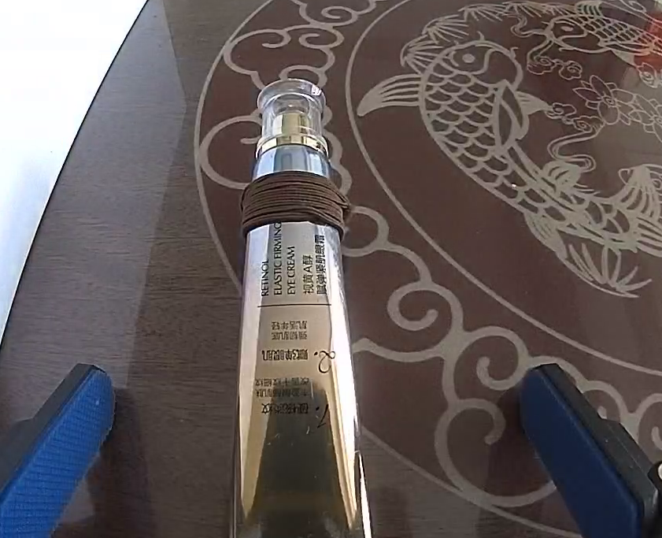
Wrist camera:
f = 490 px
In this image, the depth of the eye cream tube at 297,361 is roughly 9.8 cm.
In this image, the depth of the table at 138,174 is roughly 15.2 cm.
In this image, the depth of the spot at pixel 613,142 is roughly 16.6 cm.
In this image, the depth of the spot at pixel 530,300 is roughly 13.1 cm.
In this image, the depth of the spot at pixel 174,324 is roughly 12.6 cm.
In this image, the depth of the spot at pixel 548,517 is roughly 10.0 cm.
